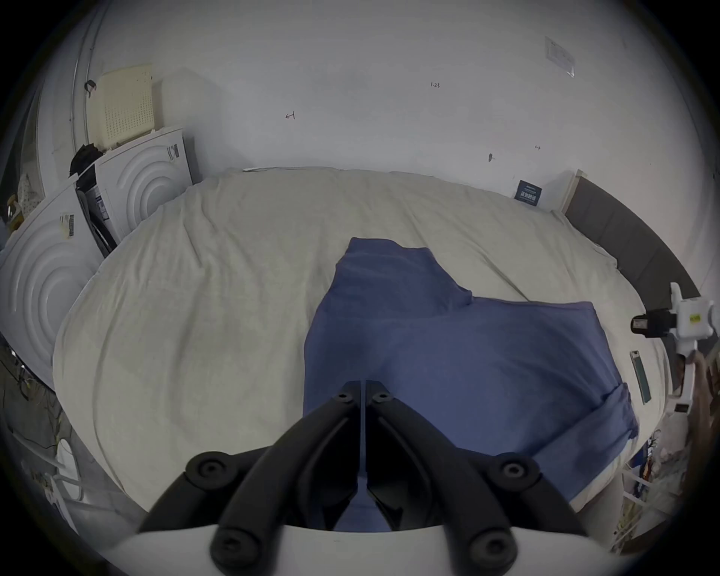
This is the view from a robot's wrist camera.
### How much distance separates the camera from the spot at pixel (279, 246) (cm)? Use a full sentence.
The z-distance from the camera to the spot at pixel (279, 246) is 39.1 cm.

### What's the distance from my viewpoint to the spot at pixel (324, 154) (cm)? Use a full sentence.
The camera is separated from the spot at pixel (324, 154) by 89.1 cm.

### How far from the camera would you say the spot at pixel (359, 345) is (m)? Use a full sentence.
The distance from the camera to the spot at pixel (359, 345) is 0.253 m.

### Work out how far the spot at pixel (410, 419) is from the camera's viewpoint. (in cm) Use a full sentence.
Relative to the camera, the spot at pixel (410, 419) sits at a depth of 6.8 cm.

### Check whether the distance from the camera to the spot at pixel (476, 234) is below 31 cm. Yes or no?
no

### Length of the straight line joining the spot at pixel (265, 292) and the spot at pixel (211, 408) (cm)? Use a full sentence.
The direct distance between the spot at pixel (265, 292) and the spot at pixel (211, 408) works out to 18.7 cm.

